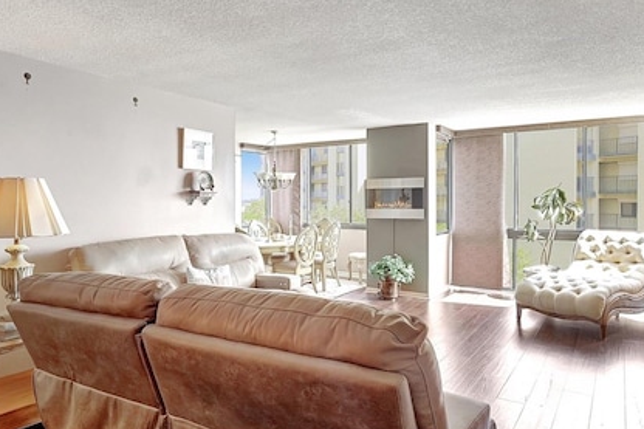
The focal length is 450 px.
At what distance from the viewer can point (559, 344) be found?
4117 mm

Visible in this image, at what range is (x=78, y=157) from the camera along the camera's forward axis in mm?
3742

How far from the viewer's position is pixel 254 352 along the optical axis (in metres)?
1.34

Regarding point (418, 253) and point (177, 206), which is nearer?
point (177, 206)

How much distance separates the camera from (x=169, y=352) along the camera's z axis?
5.05ft

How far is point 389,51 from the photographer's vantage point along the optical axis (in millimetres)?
3189

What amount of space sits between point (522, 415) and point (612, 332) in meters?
2.42

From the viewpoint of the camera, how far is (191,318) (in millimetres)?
1551

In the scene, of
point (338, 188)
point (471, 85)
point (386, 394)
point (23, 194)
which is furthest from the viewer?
point (338, 188)

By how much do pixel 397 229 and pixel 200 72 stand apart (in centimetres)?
371

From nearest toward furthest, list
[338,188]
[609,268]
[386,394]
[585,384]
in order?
1. [386,394]
2. [585,384]
3. [609,268]
4. [338,188]

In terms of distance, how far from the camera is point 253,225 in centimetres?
667

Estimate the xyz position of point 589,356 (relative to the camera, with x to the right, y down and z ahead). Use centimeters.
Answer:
(226, 120, 378)

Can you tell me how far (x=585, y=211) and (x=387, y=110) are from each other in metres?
3.29

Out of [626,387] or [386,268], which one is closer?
[626,387]

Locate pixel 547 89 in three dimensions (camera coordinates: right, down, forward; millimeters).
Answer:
(2143, -1193, 4208)

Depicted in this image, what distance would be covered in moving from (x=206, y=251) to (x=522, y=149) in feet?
15.5

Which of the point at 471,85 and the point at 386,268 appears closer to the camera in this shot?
the point at 471,85

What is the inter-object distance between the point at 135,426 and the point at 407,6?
93.9 inches

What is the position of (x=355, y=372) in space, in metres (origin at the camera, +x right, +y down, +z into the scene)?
(0.09, 0.40, 1.16)

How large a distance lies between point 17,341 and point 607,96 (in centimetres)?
530

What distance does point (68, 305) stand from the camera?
192 cm

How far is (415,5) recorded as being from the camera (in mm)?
2409
